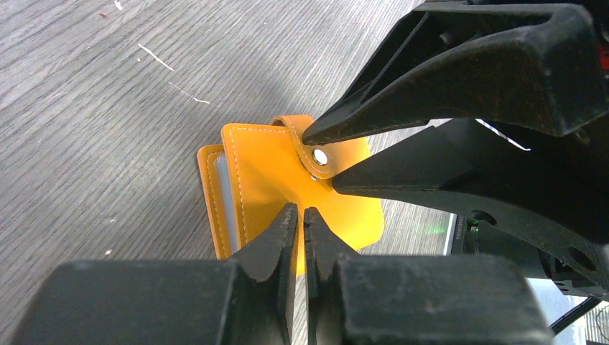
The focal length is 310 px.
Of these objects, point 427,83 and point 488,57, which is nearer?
point 488,57

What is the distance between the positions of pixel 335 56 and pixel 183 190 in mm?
153

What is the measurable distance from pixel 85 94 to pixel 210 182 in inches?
2.32

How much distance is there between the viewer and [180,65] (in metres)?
0.15

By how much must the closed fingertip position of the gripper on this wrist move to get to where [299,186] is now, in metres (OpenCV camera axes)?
(0.000, -0.012, 0.007)

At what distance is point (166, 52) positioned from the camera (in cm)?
14.4

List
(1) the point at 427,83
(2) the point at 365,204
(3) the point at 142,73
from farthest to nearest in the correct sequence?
1. (2) the point at 365,204
2. (3) the point at 142,73
3. (1) the point at 427,83

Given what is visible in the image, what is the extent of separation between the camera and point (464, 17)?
0.302ft

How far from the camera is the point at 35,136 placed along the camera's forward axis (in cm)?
10.6

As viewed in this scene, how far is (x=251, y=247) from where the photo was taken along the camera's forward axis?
92 mm

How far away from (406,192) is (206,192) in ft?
0.29

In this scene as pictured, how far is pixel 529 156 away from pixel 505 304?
9.6 centimetres

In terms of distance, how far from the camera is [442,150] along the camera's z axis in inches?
5.17

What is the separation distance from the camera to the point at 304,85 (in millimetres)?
203

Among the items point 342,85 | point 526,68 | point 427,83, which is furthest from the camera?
point 342,85

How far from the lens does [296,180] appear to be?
0.16 meters

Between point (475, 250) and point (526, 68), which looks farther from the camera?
point (475, 250)

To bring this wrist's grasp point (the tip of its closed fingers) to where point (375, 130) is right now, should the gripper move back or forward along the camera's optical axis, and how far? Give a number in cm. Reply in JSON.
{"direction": "back", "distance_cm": 2.6}

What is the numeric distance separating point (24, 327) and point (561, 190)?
12.2 cm

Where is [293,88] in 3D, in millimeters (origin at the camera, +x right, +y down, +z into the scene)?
(-7, -54, 195)

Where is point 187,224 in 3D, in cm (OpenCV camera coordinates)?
(-5.1, 2.2, 13.6)

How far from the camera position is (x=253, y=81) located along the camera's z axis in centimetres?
17.5

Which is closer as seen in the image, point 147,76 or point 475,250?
point 147,76

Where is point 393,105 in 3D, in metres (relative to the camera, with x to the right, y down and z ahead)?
(0.031, -0.024, 0.108)

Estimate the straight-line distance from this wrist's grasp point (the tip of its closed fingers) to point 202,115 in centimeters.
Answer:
6.6

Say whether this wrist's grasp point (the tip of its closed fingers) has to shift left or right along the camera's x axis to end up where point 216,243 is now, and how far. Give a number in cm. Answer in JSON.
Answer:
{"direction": "left", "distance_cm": 3.7}

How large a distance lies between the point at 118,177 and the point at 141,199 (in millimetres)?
12
